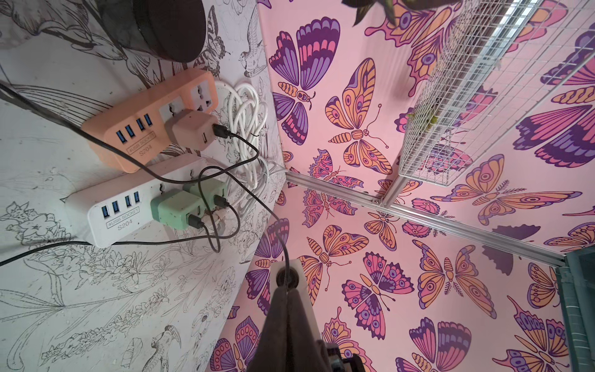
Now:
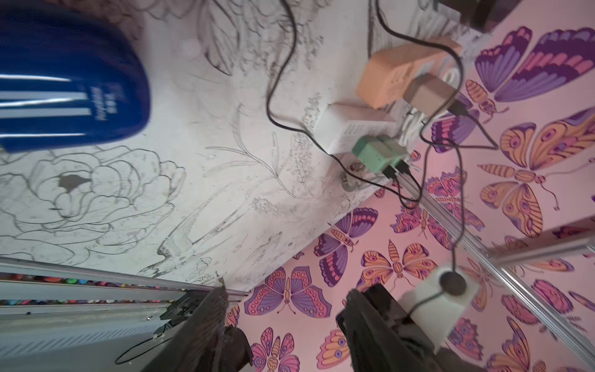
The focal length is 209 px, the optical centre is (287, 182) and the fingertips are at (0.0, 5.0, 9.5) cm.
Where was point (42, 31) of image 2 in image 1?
out of view
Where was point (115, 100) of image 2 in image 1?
out of view
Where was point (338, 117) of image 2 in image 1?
[78, 209]
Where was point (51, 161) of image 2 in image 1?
out of view
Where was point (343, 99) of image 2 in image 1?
[88, 181]
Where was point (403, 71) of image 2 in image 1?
[132, 125]
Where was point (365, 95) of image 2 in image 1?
[111, 165]
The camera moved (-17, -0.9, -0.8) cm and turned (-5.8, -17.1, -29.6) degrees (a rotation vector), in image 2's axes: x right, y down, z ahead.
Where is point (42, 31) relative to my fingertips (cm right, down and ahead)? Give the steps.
Match in image 1: out of view, so can't triangulate
Depth ≈ 7.4 cm
Right of the camera ≈ -8.7 cm
Down from the camera ≈ -5.0 cm
From the fingertips = (right, down, depth) - fingertips = (-8.7, -5.0, 7.4) - (0.0, 5.0, 9.5) = (-8.7, -10.0, -2.1) cm
Between the fingers? no
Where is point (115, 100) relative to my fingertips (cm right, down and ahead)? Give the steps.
Match in image 1: out of view, so can't triangulate
Depth ≈ 9.6 cm
Right of the camera ≈ -7.9 cm
Down from the camera ≈ -3.5 cm
From the fingertips = (right, down, depth) - fingertips = (-7.9, -3.5, 9.6) - (0.0, 5.0, 9.5) = (-7.9, -8.5, 0.1) cm
Between the fingers? no
